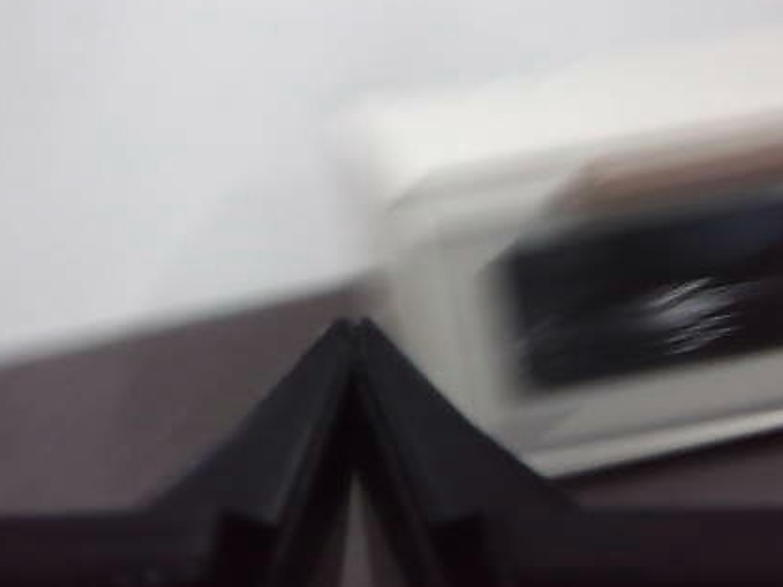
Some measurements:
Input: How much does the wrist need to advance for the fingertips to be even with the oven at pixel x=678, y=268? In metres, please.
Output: 0.290
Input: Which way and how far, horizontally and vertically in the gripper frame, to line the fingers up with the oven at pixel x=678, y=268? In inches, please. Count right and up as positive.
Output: +6.5, -5.1
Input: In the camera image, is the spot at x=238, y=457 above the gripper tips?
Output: no
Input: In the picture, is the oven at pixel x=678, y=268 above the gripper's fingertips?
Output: yes
